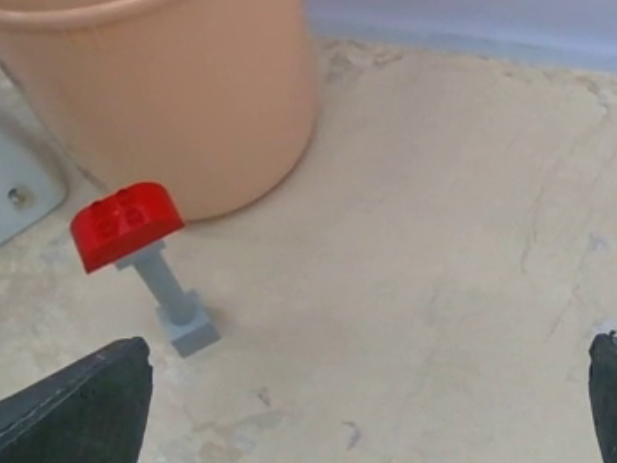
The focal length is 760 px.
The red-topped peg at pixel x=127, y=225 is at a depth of eighteen inches.
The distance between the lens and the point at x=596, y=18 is twenty-six inches.
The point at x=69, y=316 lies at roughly twenty-four inches from the camera.
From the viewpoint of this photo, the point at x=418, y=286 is twenty-two inches away.
